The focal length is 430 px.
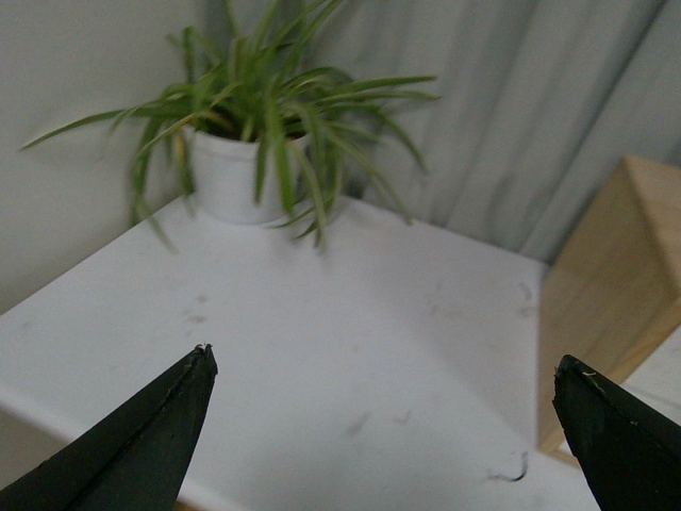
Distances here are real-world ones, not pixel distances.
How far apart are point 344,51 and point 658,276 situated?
459 millimetres

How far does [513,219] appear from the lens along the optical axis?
62.4 centimetres

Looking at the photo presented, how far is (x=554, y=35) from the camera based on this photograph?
0.467 meters

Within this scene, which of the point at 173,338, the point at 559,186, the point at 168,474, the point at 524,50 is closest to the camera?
the point at 168,474

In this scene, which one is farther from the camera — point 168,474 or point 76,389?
point 76,389

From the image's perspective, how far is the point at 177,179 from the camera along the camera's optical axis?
60.7 cm

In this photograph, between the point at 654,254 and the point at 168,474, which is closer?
the point at 168,474

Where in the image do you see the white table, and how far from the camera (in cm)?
(350, 319), 49.4 cm

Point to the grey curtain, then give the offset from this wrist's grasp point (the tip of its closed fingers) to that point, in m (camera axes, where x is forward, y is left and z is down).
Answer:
(511, 117), offset (0.434, -0.208, -0.204)

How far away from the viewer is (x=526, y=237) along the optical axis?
63.6 centimetres

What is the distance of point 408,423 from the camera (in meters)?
0.403

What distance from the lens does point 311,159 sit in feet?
1.733

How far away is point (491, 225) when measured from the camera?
0.646 m

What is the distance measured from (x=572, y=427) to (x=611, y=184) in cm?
46.1

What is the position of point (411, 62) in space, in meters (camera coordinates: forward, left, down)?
(0.543, -0.091, -0.256)

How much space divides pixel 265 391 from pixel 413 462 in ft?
0.490

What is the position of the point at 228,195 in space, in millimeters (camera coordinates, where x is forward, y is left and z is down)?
(554, 146, -87)

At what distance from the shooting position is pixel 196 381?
9.0 centimetres

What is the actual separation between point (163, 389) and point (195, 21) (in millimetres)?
575
